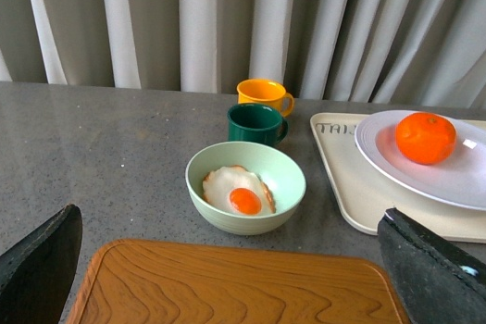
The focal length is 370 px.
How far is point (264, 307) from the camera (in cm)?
32.4
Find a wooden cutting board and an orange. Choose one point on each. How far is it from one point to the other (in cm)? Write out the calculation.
Wooden cutting board: at (154, 297), depth ≈ 33.0 cm
Orange: at (426, 135), depth ≈ 49.0 cm
Offset across the image ≈ 37.6 cm
Depth offset = 49.0 - 33.0 = 16.0 cm
Distance = sqrt(offset across the image^2 + depth offset^2) = sqrt(37.6^2 + 16.0^2) = 40.9 cm
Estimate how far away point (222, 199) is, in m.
0.421
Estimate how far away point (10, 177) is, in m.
0.493
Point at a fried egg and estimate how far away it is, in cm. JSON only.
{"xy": [234, 190], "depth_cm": 43.5}
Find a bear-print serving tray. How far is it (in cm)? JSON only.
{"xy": [366, 193], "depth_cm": 47.3}
